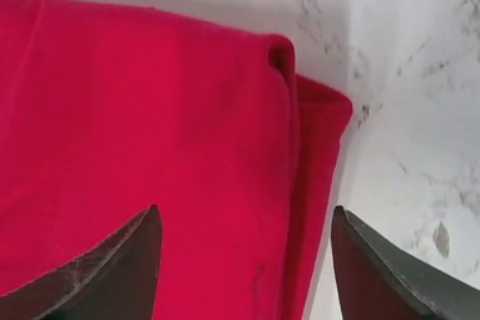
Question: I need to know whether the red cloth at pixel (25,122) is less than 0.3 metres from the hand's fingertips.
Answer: Yes.

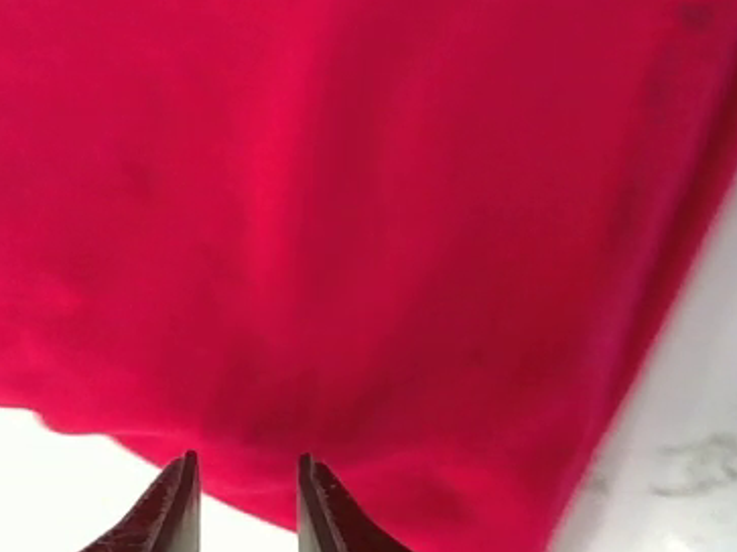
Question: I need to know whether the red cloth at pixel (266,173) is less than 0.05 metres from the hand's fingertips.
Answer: No.

